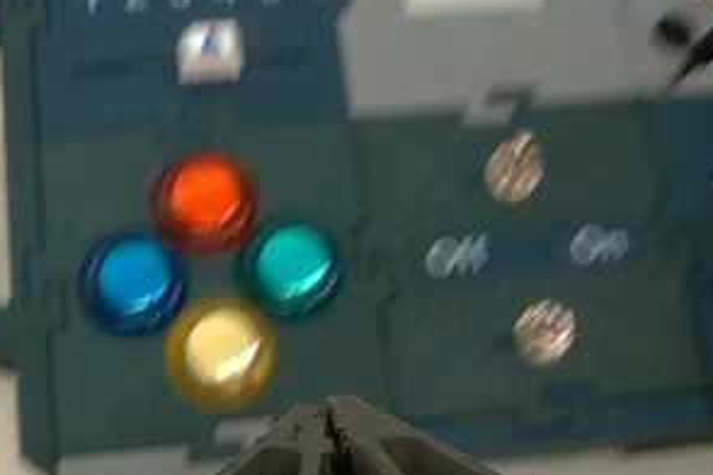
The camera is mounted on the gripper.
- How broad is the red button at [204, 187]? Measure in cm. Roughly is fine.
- Probably around 3 cm.
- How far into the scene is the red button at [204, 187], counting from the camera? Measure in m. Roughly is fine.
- 0.32 m.
